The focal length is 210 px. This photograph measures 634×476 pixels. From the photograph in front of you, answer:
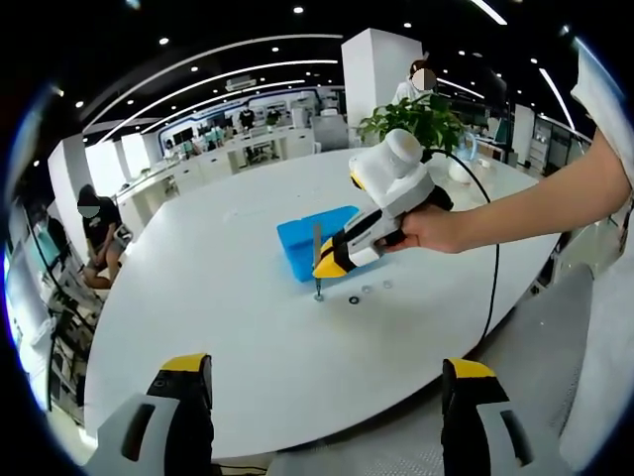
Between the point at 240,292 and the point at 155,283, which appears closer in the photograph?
the point at 240,292

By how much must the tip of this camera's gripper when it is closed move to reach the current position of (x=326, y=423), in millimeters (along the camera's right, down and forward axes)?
(-6, 129, 63)

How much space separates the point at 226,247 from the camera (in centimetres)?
46.2

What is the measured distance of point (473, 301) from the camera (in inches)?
10.97

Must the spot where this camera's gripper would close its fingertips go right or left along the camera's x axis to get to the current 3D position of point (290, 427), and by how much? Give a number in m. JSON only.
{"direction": "left", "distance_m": 0.046}

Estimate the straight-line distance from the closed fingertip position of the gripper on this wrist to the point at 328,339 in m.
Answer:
0.16

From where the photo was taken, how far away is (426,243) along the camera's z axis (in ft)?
0.76

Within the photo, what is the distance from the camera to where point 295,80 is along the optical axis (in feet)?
13.03

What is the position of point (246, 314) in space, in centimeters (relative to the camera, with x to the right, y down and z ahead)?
(-13.2, 9.5, 30.8)

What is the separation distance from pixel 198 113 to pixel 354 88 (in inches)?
167.50

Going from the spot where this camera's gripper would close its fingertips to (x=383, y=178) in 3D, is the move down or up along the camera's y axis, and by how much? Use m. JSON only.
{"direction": "up", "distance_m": 0.132}

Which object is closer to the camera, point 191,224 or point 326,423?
point 326,423

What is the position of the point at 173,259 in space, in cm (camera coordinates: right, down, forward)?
(-41.5, 0.9, 45.1)

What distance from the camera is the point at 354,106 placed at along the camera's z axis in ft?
8.79

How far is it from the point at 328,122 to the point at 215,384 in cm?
275.4

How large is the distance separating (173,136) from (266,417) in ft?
18.35

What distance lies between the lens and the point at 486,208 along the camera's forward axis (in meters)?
0.18

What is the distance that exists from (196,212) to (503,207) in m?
0.85

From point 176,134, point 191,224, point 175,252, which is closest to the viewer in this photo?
point 175,252

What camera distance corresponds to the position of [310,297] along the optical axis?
329 millimetres

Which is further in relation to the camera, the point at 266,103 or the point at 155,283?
the point at 266,103

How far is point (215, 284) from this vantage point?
0.37 metres

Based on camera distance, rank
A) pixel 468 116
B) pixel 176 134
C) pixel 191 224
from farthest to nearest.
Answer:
1. pixel 468 116
2. pixel 176 134
3. pixel 191 224

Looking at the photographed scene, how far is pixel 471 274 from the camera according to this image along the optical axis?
12.78 inches

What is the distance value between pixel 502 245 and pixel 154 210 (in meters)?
3.78

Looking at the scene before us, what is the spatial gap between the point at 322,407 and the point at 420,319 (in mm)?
179

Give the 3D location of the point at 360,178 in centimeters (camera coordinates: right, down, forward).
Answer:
(3.2, -7.8, 19.8)
